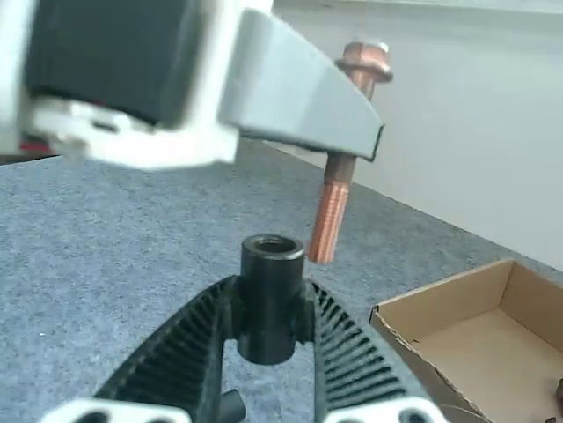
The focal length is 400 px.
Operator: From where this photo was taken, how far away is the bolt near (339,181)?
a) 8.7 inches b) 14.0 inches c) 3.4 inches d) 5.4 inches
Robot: d) 5.4 inches
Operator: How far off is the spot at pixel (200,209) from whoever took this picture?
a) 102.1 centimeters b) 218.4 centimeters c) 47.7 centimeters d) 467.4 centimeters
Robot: c) 47.7 centimeters
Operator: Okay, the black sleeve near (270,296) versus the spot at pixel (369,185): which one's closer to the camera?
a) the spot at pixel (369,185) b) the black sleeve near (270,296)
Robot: b) the black sleeve near (270,296)
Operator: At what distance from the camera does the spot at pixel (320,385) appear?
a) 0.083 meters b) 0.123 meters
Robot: a) 0.083 meters
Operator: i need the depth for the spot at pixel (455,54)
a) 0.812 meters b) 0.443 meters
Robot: b) 0.443 meters
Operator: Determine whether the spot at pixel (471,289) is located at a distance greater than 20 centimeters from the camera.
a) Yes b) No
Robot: a) Yes
